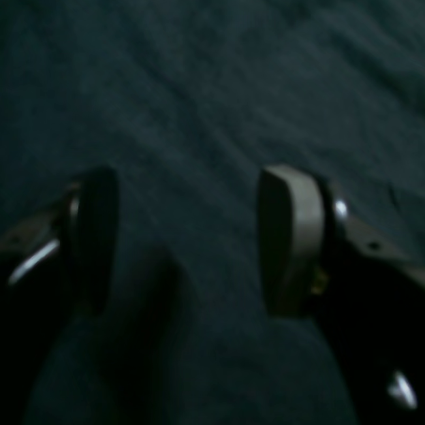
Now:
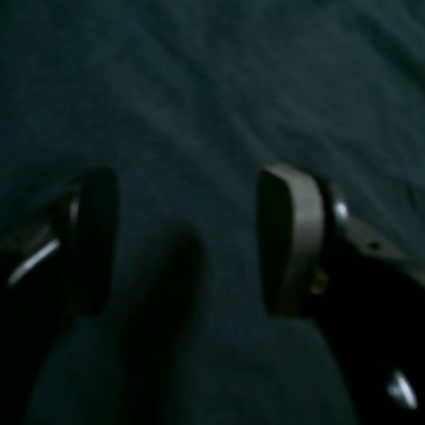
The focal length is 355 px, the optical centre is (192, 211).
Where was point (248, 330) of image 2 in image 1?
[236, 327]
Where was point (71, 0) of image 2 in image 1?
[63, 38]
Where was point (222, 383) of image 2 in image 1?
[213, 378]
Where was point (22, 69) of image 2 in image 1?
[22, 100]
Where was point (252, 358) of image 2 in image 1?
[241, 354]
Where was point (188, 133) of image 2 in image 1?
[173, 148]
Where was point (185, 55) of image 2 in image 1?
[168, 78]
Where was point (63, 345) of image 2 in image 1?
[64, 342]
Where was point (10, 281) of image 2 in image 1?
on the gripper
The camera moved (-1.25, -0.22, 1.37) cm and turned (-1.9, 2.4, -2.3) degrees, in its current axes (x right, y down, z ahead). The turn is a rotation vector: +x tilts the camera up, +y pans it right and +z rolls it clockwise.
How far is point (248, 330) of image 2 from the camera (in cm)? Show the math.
Match in image 1: (236, 327)
Lens distortion: small
Without the rotation = (236, 327) rotated by (1.9, -2.4, 2.3) degrees = (216, 315)
Disparity in x = 216 − 248 = -32 px
Pixels from centre = 216 − 192 = 24 px
Depth = (focal length × move right − pixels from centre × move ahead) ÷ disparity = (355 × (-1.25) − 24 × 1.37) ÷ (-32) = (-443.75 − 32.88) ÷ (-32) = -476.63 ÷ (-32) = 14.9 cm
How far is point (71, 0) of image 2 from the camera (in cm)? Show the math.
Match in image 1: (63, 38)
Lens distortion: small
Without the rotation = (63, 38) rotated by (1.9, -2.4, 2.3) degrees = (51, 15)
Disparity in x = 51 − 71 = -20 px
Pixels from centre = 51 − 192 = -141 px
Depth = (focal length × move right − pixels from centre × move ahead) ÷ disparity = (355 × (-1.25) − (-141) × 1.37) ÷ (-20) = (-443.75 − (-193.17)) ÷ (-20) = -250.58 ÷ (-20) = 12.5 cm
